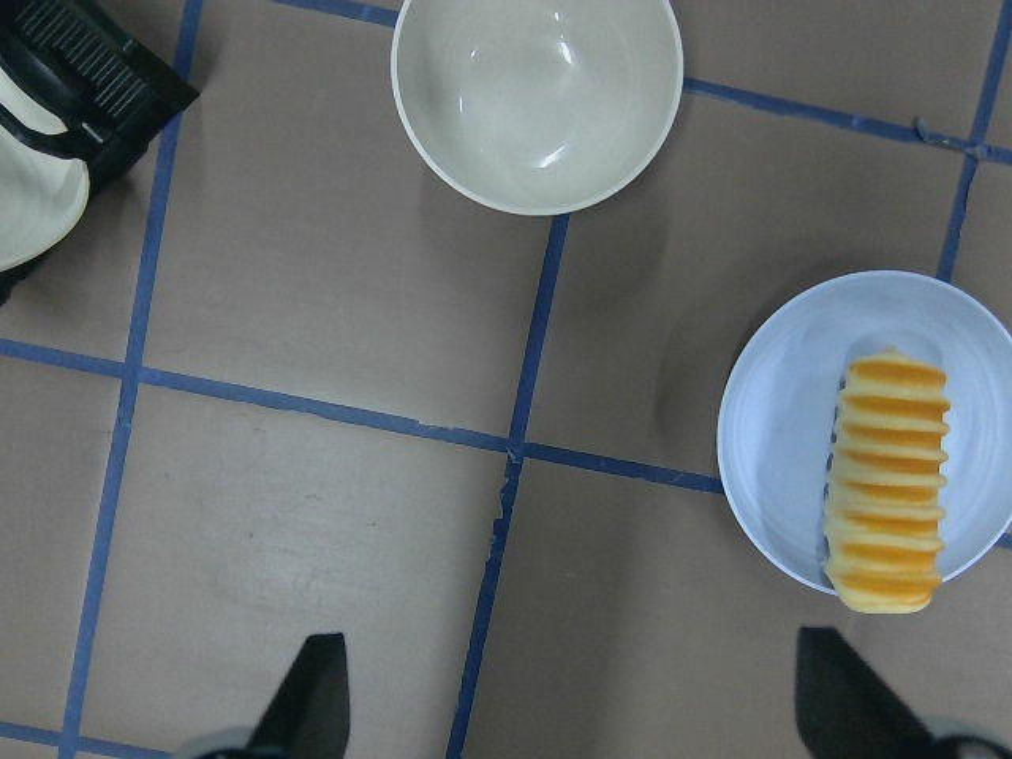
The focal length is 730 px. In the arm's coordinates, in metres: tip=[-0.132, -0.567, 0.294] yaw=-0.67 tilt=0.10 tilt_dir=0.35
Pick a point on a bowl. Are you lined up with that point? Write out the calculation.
Bowl: pixel (535, 103)
Where the gripper would land: (509, 460)
Offset right in the picture: about 0.019 m
Offset up in the picture: about 0.215 m
Picture right, in the arm's axes = (cos(yaw), sin(yaw)) = (cos(-0.67), sin(-0.67)) = (0.784, -0.621)
Picture up, in the arm's axes = (-sin(yaw), cos(yaw)) = (0.621, 0.784)
Move = offset right * picture right + offset up * picture up = 0.019 * (0.784, -0.621) + 0.215 * (0.621, 0.784) = (0.148, 0.157) m
Goal = tip + move = (-0.132, -0.567) + (0.148, 0.157) = (0.016, -0.410) m
Length of the move = sqrt(0.148^2 + 0.157^2) = 0.216 m
Lined up (within 0.02 m)? 0.216 >= 0.02, so no
